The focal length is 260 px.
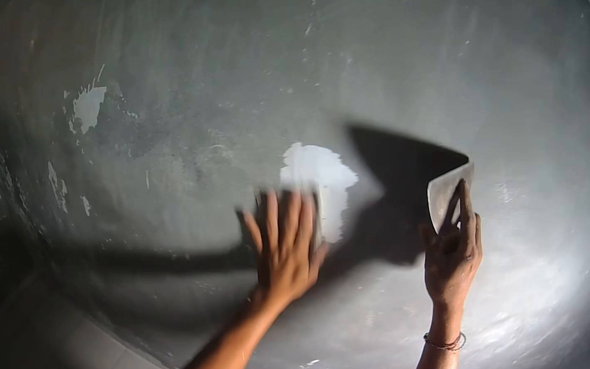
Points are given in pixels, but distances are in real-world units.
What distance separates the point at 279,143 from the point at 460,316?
1.035 feet

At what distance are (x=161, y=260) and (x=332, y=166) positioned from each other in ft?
1.363

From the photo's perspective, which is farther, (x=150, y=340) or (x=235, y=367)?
(x=150, y=340)

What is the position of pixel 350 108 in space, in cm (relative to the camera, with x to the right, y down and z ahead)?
(6.2, -8.4, 26.9)

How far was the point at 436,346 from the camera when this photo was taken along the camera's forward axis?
9.02 inches

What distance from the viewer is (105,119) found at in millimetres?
346

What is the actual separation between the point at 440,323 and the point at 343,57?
320mm

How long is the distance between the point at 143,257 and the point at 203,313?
0.210 meters

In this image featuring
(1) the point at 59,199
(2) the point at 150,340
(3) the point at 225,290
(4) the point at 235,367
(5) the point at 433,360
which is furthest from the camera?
(2) the point at 150,340

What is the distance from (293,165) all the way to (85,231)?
2.112 feet

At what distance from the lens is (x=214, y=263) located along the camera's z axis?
43.1 centimetres

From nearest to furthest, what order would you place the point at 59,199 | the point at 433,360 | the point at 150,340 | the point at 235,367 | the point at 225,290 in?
1. the point at 433,360
2. the point at 235,367
3. the point at 225,290
4. the point at 59,199
5. the point at 150,340

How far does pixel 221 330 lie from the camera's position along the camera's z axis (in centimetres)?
31.1

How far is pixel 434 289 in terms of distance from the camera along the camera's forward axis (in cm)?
24.9

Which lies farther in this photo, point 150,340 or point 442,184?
point 150,340

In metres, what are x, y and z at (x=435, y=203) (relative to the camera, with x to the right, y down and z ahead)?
(0.144, 0.016, 0.233)

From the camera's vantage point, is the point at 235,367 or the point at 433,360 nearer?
the point at 433,360

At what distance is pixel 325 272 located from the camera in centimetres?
38.5

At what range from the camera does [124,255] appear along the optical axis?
52.2 centimetres

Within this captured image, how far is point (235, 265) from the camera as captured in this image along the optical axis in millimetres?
421

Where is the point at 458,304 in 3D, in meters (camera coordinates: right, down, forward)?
(0.197, 0.134, 0.232)

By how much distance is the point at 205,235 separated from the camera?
402 millimetres

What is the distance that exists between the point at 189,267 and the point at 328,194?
32.5 centimetres
